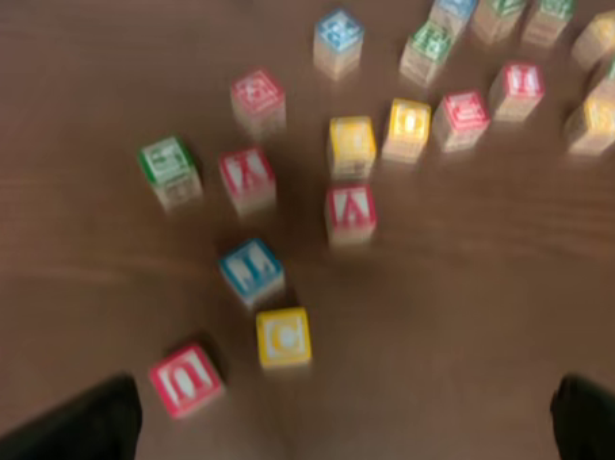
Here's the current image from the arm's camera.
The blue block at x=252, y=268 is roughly 0.031 m across.
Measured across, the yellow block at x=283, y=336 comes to 0.030 m.
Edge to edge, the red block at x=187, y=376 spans 0.032 m.
